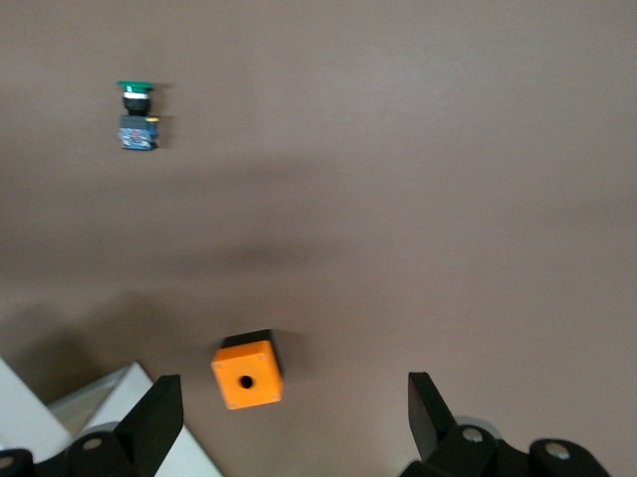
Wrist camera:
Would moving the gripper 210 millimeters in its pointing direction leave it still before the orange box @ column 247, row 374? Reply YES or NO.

YES.

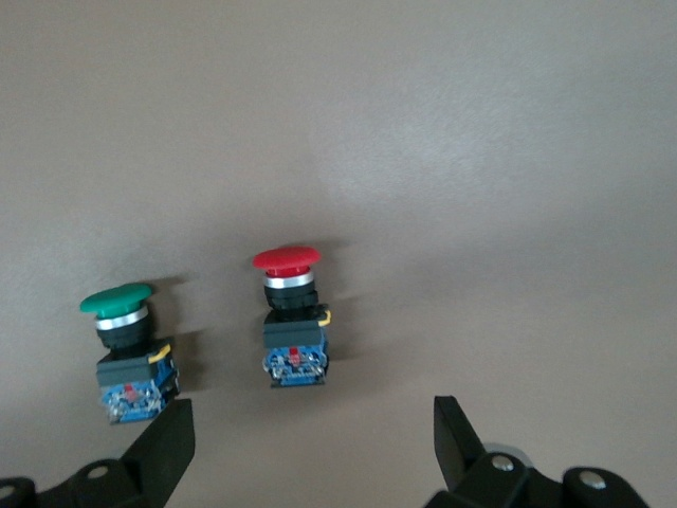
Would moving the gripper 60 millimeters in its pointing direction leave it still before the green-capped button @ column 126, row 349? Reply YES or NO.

YES.

